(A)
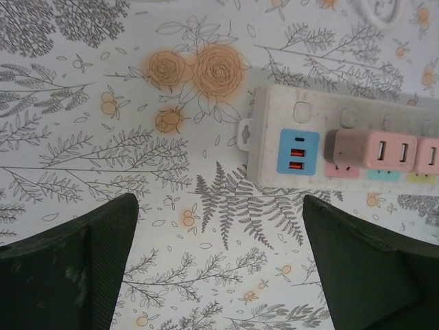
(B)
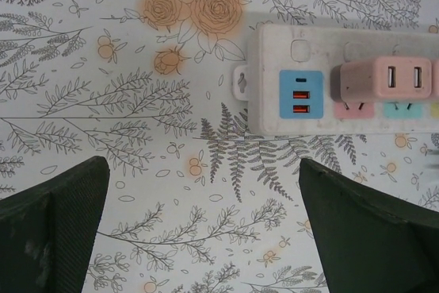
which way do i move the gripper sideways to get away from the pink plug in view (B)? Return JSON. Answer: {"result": "left"}
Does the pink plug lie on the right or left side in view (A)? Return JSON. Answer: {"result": "right"}
